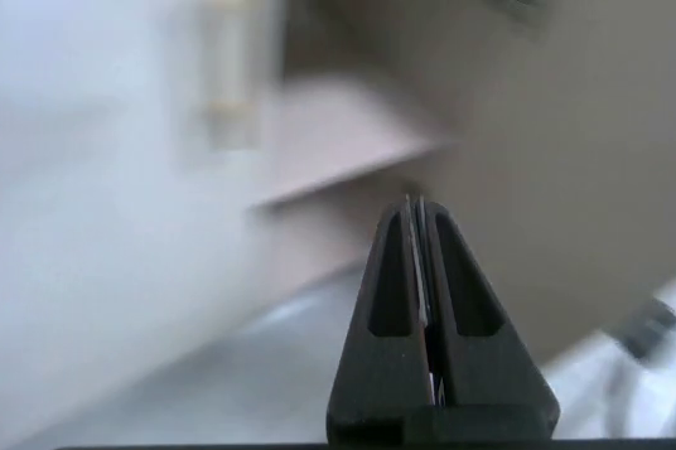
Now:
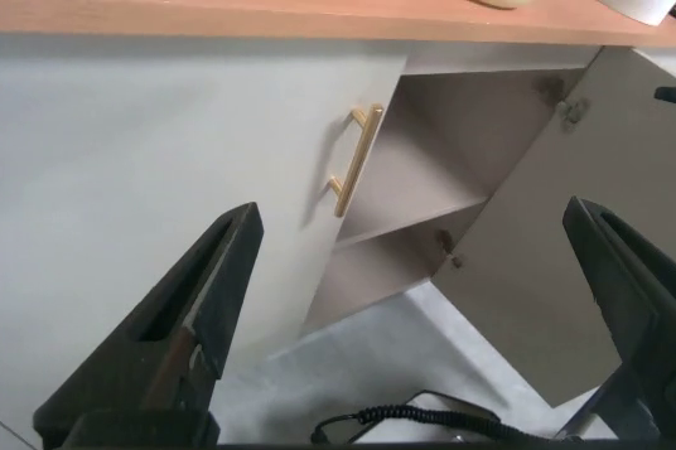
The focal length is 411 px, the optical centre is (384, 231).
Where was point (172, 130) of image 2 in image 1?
out of view
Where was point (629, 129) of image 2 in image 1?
[596, 21]
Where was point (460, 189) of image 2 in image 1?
[418, 130]
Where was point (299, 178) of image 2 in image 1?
[158, 99]
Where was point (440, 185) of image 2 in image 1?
[394, 128]
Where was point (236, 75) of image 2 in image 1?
out of view
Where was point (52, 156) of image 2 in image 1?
out of view
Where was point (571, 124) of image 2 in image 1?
[530, 29]
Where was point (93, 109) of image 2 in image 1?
out of view
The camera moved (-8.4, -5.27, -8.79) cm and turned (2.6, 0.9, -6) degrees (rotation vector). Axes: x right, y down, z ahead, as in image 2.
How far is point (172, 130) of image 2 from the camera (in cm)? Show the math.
In image 1: out of view, so can't triangulate
Estimated depth ~ 27.0 cm
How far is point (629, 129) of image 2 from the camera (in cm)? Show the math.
In image 1: (596, 21)
Lens distortion: small
With the camera's turn undone = (596, 21) rotated by (-2.6, -0.9, 6) degrees = (603, 68)
Parallax in y = 68 - 129 = -61 px
Pixels from centre = 68 - 231 = -163 px
Depth = (focal length * move down - pixels from centre * move ahead) / parallax = (411 * (-5.27) - (-163) * (-8.79)) / (-61) = (-2165.97 - 1432.77) / (-61) = -3598.74 / (-61) = 59.0 cm
